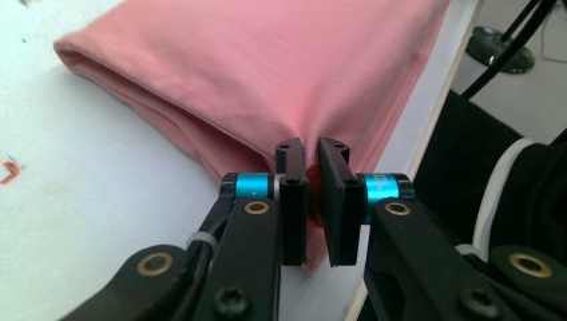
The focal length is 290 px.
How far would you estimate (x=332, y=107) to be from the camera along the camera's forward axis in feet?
0.497

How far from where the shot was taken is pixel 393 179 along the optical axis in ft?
0.282

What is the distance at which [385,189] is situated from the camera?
0.273ft

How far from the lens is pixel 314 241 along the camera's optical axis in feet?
0.348

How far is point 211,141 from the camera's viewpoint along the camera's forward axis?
137mm

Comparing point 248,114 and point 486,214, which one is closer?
point 248,114

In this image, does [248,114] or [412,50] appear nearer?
[248,114]

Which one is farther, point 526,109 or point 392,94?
point 526,109

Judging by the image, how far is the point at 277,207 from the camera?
0.235 feet

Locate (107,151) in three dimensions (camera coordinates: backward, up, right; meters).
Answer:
(-0.135, 0.004, -0.082)

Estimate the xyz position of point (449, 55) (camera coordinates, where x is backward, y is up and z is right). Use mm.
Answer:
(-229, 84, 132)

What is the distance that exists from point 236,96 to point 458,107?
286 mm

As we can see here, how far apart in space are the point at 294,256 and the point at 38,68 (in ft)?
0.574

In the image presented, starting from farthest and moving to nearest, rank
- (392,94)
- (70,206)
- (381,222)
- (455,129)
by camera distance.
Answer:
(455,129) > (392,94) > (70,206) > (381,222)

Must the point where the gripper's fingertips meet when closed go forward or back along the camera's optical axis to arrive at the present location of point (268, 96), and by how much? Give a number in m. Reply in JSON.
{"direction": "forward", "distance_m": 0.029}

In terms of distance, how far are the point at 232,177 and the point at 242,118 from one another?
44 mm

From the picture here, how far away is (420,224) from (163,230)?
0.097m

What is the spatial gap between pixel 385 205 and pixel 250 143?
66mm

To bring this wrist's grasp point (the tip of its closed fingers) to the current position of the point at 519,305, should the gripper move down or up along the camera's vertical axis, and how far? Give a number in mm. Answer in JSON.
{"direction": "down", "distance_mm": 18}

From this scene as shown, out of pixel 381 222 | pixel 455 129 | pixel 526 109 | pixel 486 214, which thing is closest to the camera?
pixel 381 222

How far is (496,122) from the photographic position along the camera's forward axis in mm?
321

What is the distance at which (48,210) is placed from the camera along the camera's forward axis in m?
0.116

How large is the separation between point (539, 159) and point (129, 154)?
34.4 centimetres

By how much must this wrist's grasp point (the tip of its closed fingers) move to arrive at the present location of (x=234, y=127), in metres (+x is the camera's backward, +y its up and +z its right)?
(-0.012, 0.022, -0.031)

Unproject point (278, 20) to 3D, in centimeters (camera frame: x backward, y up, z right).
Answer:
(-21.4, 10.3, -0.4)

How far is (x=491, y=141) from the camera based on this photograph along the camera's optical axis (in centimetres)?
30.6

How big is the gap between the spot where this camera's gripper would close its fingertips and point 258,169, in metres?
0.028
